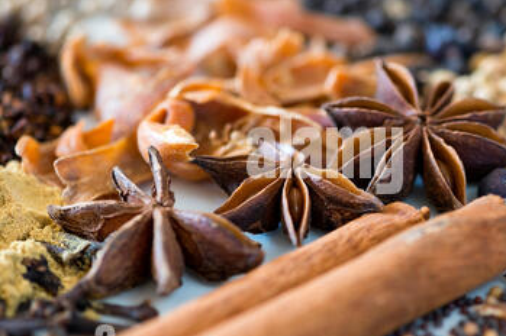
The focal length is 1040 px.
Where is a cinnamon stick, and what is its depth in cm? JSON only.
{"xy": [358, 299], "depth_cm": 12.6}
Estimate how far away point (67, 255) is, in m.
0.137
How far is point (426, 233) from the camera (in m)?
0.132
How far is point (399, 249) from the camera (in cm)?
13.0
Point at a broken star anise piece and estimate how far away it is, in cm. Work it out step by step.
Location: (154, 238)
Edge pixels: (50, 215), (261, 252)
Apparent span = √((261 − 50)² + (252 − 215)²) = 214 px
True span ≈ 2.8 cm
Depth = focal length × true span ÷ apparent span = 1040 × 2.8 ÷ 214 = 13.6 cm
